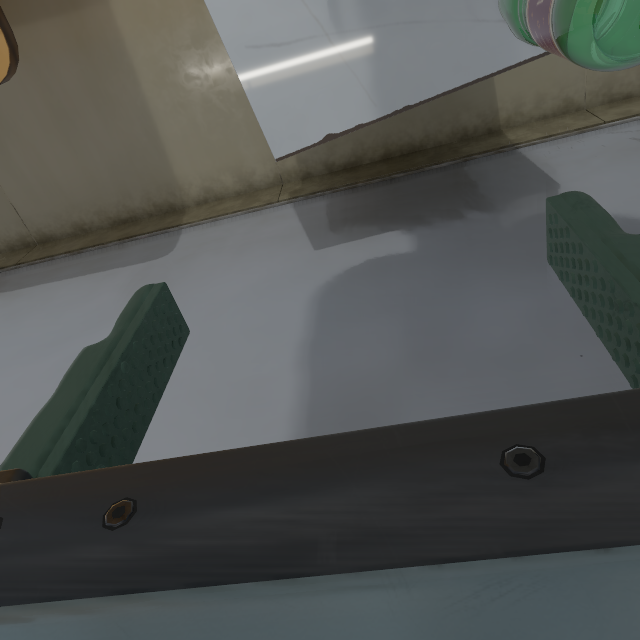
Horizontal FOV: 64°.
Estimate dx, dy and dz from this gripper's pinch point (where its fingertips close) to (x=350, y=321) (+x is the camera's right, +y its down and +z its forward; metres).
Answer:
(0.028, 0.016, 0.459)

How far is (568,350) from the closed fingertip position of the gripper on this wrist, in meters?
0.398

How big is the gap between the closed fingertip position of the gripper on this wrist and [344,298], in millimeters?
506

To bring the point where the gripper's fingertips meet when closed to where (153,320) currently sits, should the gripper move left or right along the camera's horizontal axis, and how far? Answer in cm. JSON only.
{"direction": "left", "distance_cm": 5.6}

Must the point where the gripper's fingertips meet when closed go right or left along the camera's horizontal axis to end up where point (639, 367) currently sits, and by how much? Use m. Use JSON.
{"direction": "right", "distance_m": 0.052}

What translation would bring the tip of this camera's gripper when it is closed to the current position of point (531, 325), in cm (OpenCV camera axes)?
(20.7, 2.0, 36.8)

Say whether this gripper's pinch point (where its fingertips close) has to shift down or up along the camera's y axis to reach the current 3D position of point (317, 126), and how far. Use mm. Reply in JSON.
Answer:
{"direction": "up", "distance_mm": 206}

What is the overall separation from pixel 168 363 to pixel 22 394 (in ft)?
2.089

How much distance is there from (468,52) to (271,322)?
378 mm

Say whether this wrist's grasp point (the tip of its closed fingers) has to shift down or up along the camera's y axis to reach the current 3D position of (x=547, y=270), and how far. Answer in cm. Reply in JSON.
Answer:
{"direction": "up", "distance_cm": 4.3}

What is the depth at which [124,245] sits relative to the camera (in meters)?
1.051

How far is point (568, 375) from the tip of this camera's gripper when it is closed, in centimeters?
37.4

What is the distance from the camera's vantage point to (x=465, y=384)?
0.477 m

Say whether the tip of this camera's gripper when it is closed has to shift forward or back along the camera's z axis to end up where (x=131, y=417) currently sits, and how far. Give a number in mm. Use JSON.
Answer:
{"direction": "back", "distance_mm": 27}

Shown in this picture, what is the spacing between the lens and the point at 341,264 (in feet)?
2.412

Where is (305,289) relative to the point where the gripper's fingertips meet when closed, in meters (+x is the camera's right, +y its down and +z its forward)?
(-0.029, -0.027, 0.551)

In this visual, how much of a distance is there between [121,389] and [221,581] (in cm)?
7.9

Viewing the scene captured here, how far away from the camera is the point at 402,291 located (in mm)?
635

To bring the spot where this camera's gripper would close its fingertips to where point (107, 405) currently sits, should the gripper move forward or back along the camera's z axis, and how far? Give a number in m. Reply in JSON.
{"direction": "back", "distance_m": 0.035}

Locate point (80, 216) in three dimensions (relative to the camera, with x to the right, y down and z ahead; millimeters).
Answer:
(-535, -231, 1140)
